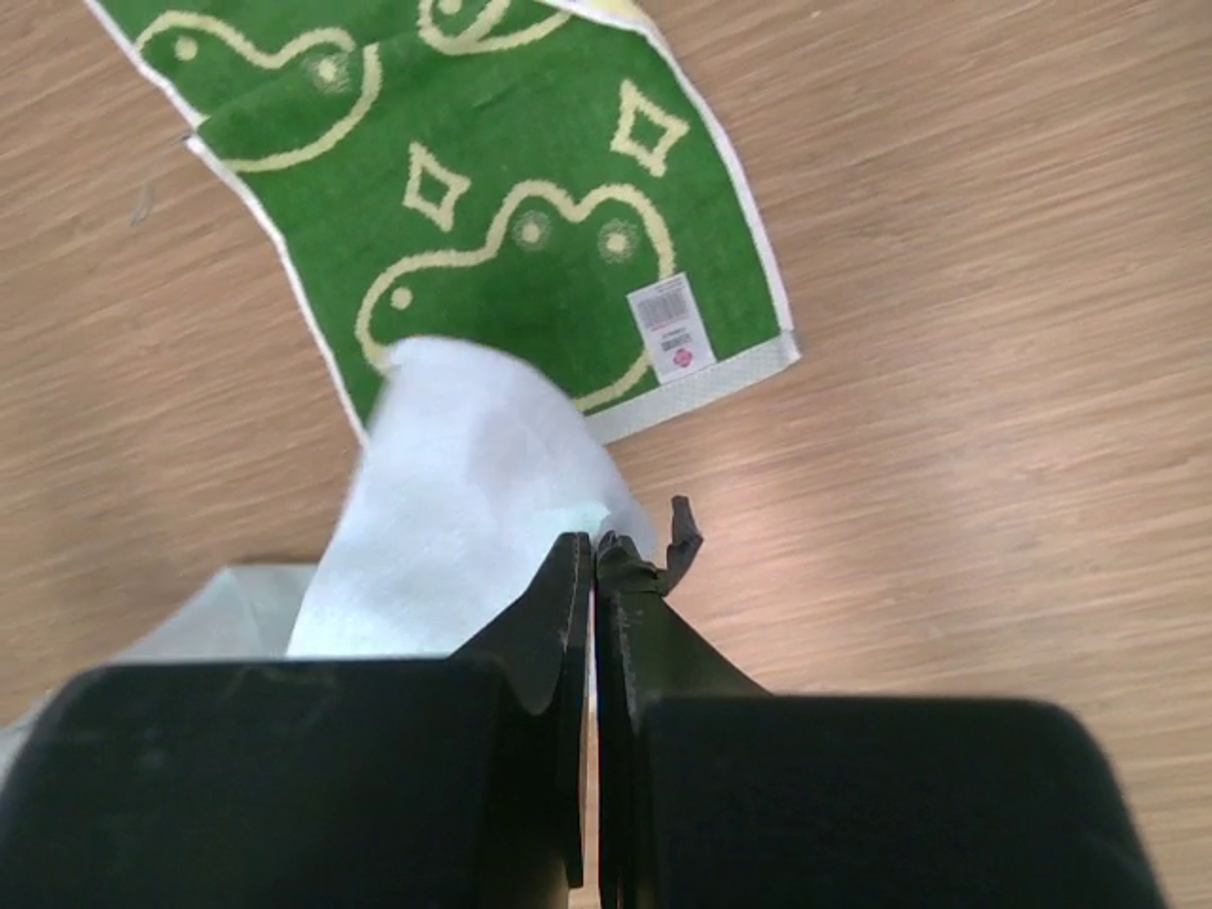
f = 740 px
> What length does the white tag have? Reply in plain English.
I'd put the white tag at 4.6 centimetres.
> Jaw opening for the white tag? Reply in plain English.
Approximately 2.9 centimetres.
